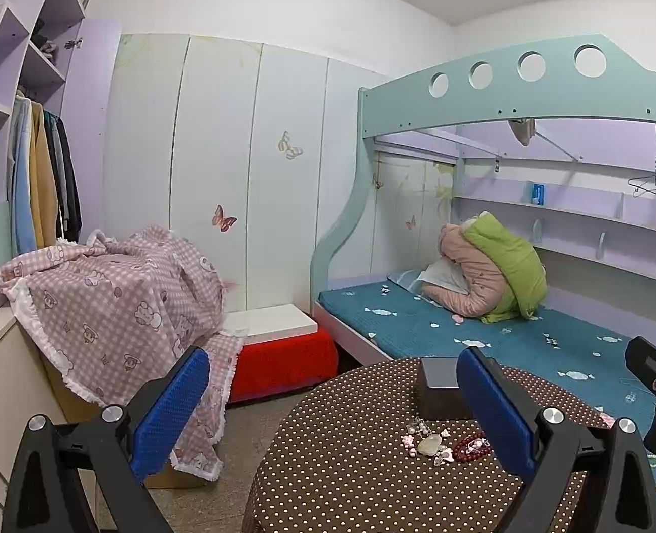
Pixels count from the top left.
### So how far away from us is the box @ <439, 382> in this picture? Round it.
42 centimeters

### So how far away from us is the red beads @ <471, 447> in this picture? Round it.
35 centimeters

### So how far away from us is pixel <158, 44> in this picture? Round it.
105 centimeters

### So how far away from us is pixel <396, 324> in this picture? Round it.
143 centimeters

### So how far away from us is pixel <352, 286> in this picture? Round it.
191 centimeters

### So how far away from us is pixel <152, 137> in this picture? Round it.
120 centimeters

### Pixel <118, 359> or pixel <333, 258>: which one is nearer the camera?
pixel <118, 359>

